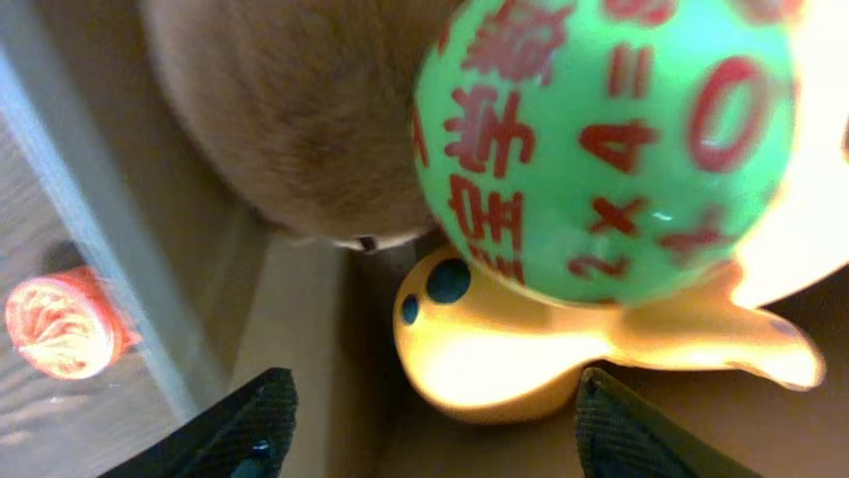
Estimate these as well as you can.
how far do the fingers have to go forward to get to the yellow toy at (x=557, y=359)
[centimetres] Format: JSON
Answer: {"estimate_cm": 1.2}
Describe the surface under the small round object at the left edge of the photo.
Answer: It rests on a greyish surface that looks like wood.
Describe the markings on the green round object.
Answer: It has red Chinese characters, numbers and math symbols on it.
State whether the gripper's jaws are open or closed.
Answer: open
